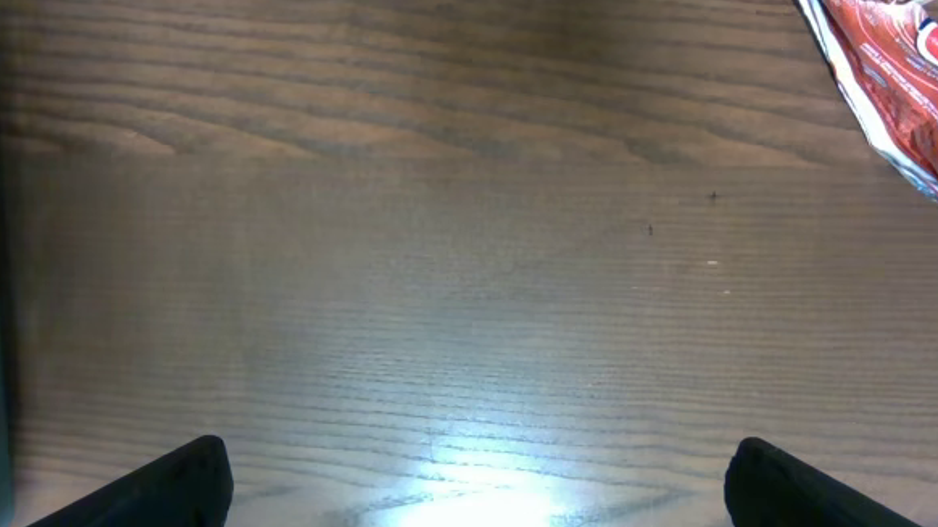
Operator: The gripper needs to line up with the orange-red chocolate snack wrapper @ 908,76; what side-to-side move does that take?
Robot: 22.7cm right
Operator: fingertips to the orange-red chocolate snack wrapper @ 908,76, forward component along the gripper's pointing direction only?
Robot: 22.1cm
Operator: Estimate the vertical offset, in the gripper's own frame, from the end-effector axis to the orange-red chocolate snack wrapper @ 908,76.
Robot: 4.9cm up
